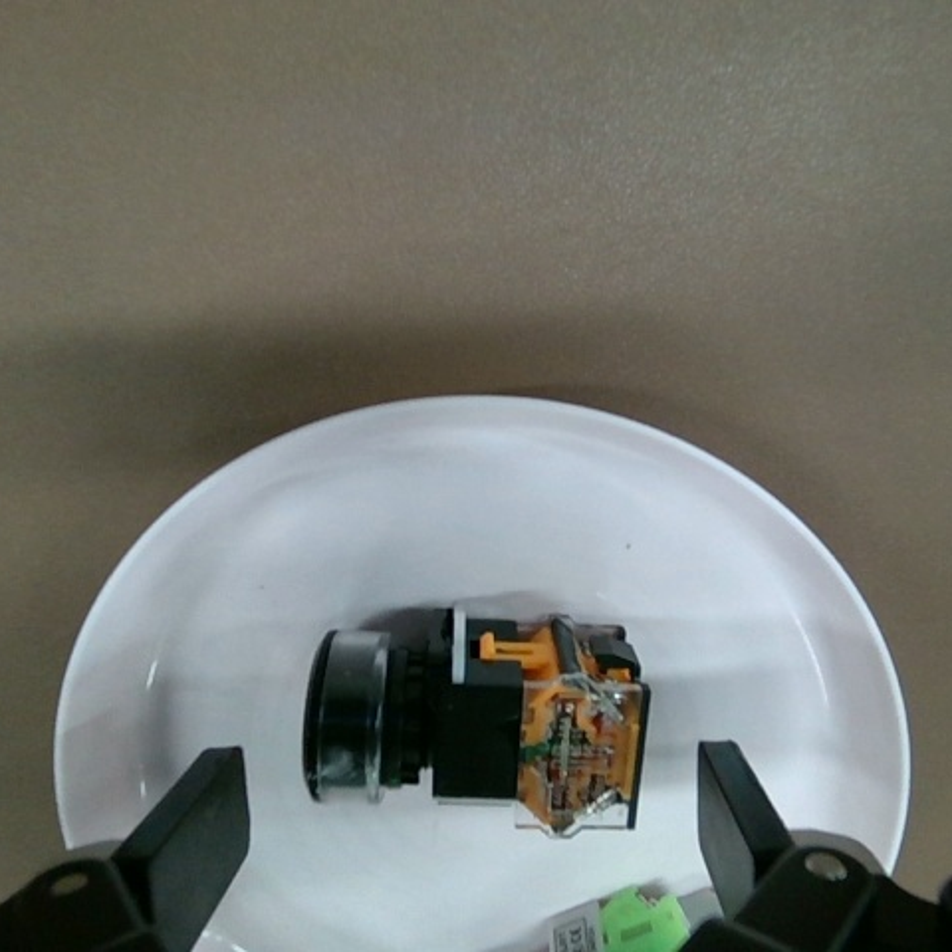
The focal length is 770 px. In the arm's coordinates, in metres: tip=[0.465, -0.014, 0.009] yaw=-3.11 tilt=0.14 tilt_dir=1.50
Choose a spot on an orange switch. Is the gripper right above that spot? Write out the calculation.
Orange switch: at (478, 716)
Where the gripper would land: (471, 758)
Offset right in the picture ~ 0.003 m
Offset up in the picture ~ 0.018 m
Picture right, in the arm's axes = (cos(yaw), sin(yaw)) = (cos(-3.11), sin(-3.11)) = (-1.000, -0.032)
Picture up, in the arm's axes = (-sin(yaw), cos(yaw)) = (0.032, -1.000)
Move = offset right * picture right + offset up * picture up = 0.003 * (-1.000, -0.032) + 0.018 * (0.032, -1.000) = (-0.002, -0.018) m
Target = tip + move = (0.465, -0.014) + (-0.002, -0.018) = (0.463, -0.032) m
Distance to move = sqrt((-0.002)**2 + (-0.018)**2) = 0.018 m
Lined up (within 0.02 m)? 0.018 < 0.02, so yes
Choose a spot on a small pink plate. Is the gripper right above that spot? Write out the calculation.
Small pink plate: at (478, 486)
Where the gripper would land: (471, 758)
Offset right in the picture ~ 0.002 m
Offset up in the picture ~ 0.057 m
Picture right, in the arm's axes = (cos(yaw), sin(yaw)) = (cos(-3.11), sin(-3.11)) = (-1.000, -0.032)
Picture up, in the arm's axes = (-sin(yaw), cos(yaw)) = (0.032, -1.000)
Move = offset right * picture right + offset up * picture up = 0.002 * (-1.000, -0.032) + 0.057 * (0.032, -1.000) = (0.000, -0.057) m
Target = tip + move = (0.465, -0.014) + (0.000, -0.057) = (0.465, -0.071) m
Distance to move = sqrt(0.000**2 + (-0.057)**2) = 0.057 m
Lined up (within 0.02 m)? 0.057 >= 0.02, so no
